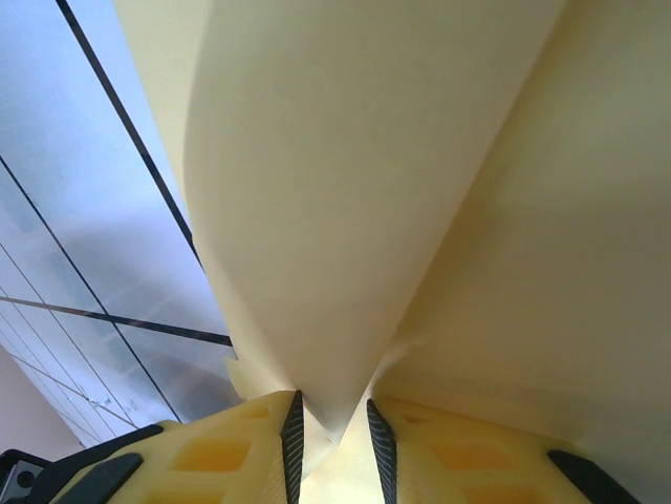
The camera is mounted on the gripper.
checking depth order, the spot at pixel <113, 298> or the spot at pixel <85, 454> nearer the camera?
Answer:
The spot at pixel <85, 454>
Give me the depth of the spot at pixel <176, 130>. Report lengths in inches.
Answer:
Roughly 2.8 inches
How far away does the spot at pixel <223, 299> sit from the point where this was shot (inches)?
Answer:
Roughly 3.8 inches
